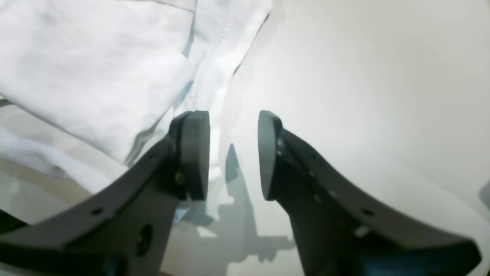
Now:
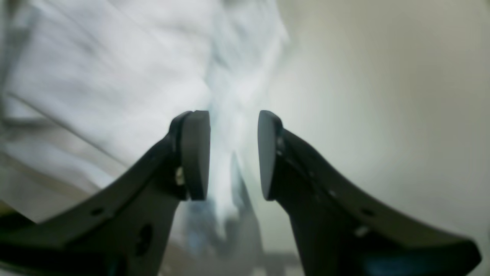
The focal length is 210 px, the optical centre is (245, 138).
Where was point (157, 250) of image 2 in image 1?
on the gripper
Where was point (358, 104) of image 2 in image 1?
[344, 78]
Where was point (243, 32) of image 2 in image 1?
[223, 1]
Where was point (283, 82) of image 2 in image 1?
[267, 56]
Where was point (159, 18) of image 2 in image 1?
out of view
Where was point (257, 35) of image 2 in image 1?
[239, 5]
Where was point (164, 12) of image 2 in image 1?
out of view
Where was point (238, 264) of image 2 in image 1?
[227, 242]
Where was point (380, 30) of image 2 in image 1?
out of view
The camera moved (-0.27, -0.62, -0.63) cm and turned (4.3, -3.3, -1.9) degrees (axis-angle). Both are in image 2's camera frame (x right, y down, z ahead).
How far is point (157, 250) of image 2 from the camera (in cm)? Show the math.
Same point in image 1: it moves with the camera, so can't triangulate
Depth by eye ≈ 8.0 cm
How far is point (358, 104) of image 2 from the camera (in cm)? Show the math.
Same point in image 1: (344, 78)
Lens distortion: small
With the camera's turn undone = (344, 78) rotated by (-4.3, 3.3, 1.9) degrees = (359, 97)
Parallax in y = 97 - 104 = -7 px, too small to triangulate
Depth by eye ≈ 21.5 cm
